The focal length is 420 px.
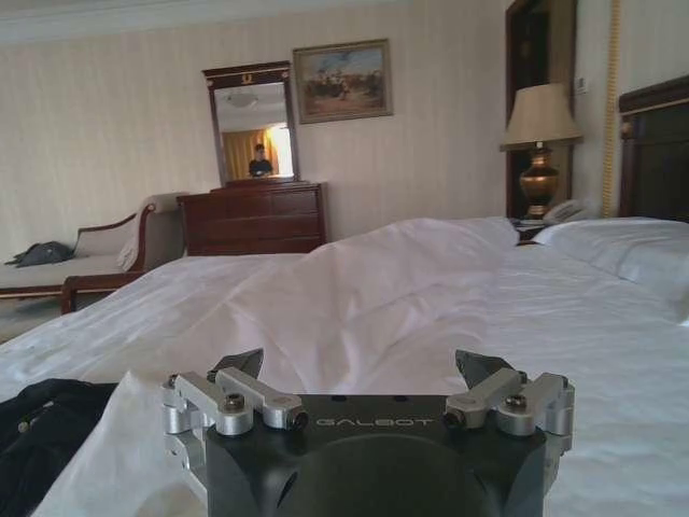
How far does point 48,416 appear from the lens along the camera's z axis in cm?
54.5

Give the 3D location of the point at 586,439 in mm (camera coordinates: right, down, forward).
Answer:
(339, 244, 573)

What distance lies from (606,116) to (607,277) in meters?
1.136

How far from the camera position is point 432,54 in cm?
336.0

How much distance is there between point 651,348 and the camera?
2.672 ft

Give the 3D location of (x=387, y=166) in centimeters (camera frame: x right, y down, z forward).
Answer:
(40.5, -81.0, 357.0)

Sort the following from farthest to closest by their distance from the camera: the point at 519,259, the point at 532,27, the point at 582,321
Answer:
the point at 532,27, the point at 519,259, the point at 582,321

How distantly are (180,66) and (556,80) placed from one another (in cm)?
285.5

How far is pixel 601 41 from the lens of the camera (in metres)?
2.021

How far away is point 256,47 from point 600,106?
258.8 centimetres

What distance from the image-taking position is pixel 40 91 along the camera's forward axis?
3.607 meters

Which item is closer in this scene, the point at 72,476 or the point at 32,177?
the point at 72,476

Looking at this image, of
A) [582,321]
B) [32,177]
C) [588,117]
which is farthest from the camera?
[32,177]

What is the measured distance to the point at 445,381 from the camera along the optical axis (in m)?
0.519

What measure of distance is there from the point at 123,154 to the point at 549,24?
11.163ft

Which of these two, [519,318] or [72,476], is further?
[519,318]

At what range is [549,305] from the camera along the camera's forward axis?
43.38 inches

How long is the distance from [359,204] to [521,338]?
2.826 metres

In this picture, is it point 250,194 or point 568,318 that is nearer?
point 568,318

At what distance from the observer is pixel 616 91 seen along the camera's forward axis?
6.308 feet

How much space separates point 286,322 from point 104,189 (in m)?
3.936

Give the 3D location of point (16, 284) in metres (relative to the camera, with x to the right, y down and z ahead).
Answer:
(-2.466, 0.174, 3.201)

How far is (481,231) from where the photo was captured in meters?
1.088
